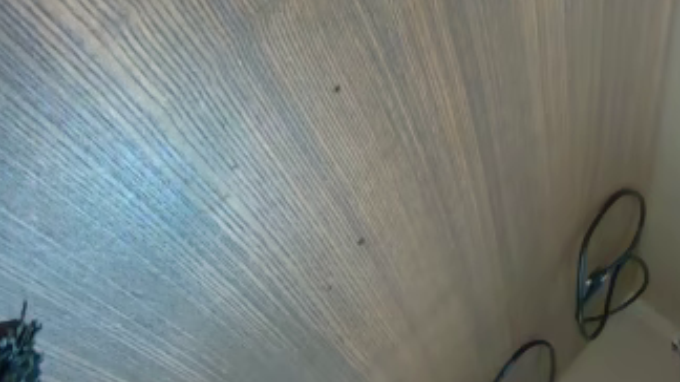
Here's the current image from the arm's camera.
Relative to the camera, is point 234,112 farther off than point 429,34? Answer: No
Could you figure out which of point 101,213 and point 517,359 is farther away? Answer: Point 517,359
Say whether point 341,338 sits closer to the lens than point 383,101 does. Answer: No
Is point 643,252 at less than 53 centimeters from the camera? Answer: No
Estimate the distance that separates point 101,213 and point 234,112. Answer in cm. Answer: 6.4 centimeters
